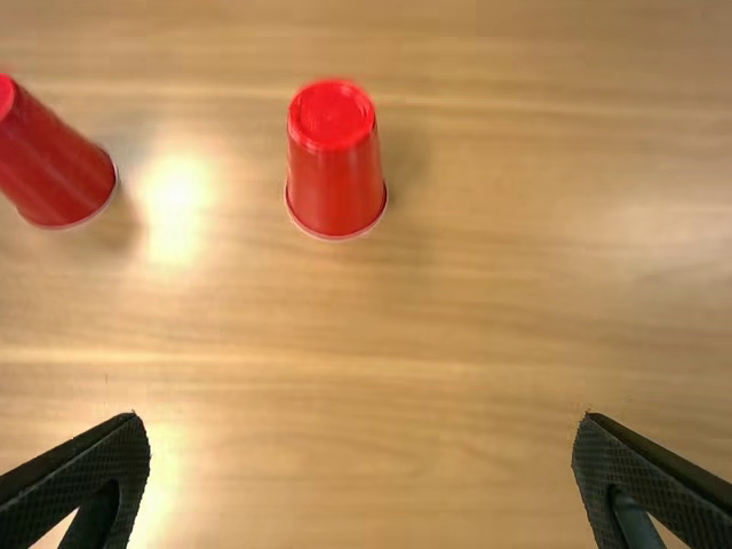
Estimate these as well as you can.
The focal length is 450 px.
Guess how far the spot at column 351, row 530 is from the lens. Tell me briefly.
The camera is 33.0 centimetres from the spot at column 351, row 530.
In this picture, how far from the camera is the spot at column 460, row 262? Tell me briefly.
Somewhere near 40.1 centimetres.
Out of the spot at column 254, row 264 and the spot at column 358, row 65, which is closer in? Tell me briefly.
I'd say the spot at column 254, row 264.
Pick the farther one: the spot at column 665, row 482 or the spot at column 585, row 347. Tell me briefly.
The spot at column 585, row 347 lies farther out.
distance camera the spot at column 197, row 445
Tell me briefly.
About 34.7 centimetres.
Could you tell me how far apart the spot at column 665, row 482 and the spot at column 358, row 65 really are? Tell me briefly.
It comes to 47.8 centimetres.
